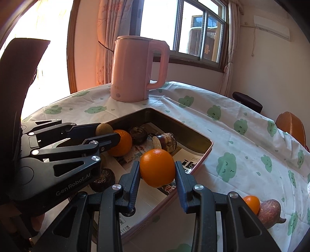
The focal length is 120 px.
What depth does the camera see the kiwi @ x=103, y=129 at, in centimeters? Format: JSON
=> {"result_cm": 14.6}
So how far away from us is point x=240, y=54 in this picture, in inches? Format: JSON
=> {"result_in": 58.5}
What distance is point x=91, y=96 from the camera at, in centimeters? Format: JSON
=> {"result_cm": 35.0}
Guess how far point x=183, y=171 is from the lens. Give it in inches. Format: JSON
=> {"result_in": 3.8}
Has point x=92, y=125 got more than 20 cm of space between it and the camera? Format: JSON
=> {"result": false}
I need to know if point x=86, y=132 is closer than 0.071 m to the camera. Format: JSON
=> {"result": false}
